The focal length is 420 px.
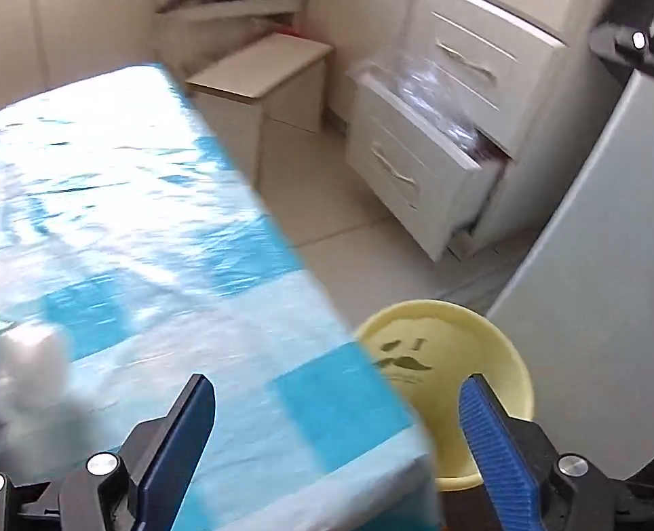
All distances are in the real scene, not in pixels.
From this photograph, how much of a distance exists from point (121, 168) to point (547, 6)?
58.9cm

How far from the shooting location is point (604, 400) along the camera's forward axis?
0.439m

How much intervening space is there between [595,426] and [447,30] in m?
0.688

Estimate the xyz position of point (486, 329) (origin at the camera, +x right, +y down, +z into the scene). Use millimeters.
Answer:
(189, 76, 466)

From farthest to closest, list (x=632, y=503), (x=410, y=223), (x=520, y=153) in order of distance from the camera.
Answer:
1. (x=410, y=223)
2. (x=520, y=153)
3. (x=632, y=503)

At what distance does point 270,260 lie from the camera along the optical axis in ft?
0.870

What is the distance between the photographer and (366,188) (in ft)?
3.291

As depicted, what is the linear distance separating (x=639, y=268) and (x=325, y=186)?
2.428ft

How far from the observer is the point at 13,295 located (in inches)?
8.82

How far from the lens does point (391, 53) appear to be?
712mm

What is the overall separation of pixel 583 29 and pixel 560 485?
63.7 centimetres

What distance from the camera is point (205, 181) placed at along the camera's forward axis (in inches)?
12.21

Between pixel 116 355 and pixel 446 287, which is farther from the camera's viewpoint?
pixel 446 287

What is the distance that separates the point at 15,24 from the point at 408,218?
3.951 ft

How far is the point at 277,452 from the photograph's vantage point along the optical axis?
0.186 meters

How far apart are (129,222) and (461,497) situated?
594 mm

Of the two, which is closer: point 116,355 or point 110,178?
point 116,355

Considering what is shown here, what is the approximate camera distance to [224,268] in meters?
0.257

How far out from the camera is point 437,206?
2.304ft

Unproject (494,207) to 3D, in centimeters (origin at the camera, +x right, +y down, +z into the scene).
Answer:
(31.4, -10.9, 73.5)

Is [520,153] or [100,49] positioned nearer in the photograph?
[520,153]

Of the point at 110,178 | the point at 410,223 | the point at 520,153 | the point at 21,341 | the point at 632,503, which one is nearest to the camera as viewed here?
the point at 632,503

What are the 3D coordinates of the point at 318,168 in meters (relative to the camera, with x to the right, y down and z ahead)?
(-0.022, -0.243, 1.029)
